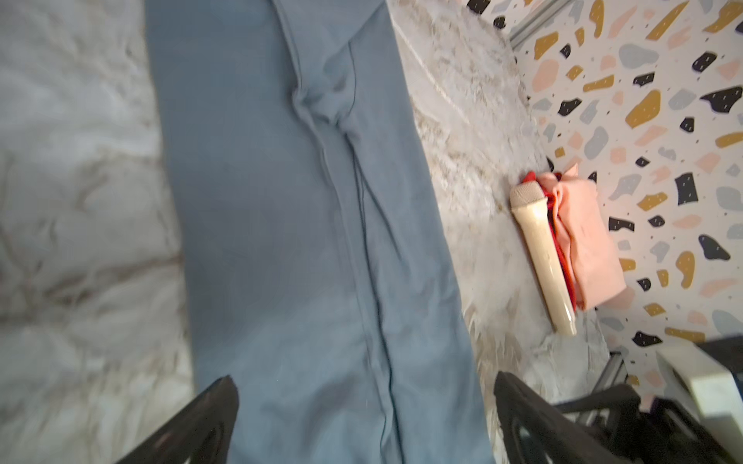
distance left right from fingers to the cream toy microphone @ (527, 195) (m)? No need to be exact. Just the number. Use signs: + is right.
0.25
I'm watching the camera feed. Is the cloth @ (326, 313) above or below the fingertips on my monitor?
above
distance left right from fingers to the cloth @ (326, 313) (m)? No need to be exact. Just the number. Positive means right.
-0.03
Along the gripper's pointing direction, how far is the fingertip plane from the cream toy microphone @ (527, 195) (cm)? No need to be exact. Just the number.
32
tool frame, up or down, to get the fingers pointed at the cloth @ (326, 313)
down
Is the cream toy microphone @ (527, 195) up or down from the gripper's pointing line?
down
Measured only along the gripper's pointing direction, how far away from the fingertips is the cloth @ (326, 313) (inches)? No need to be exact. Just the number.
4
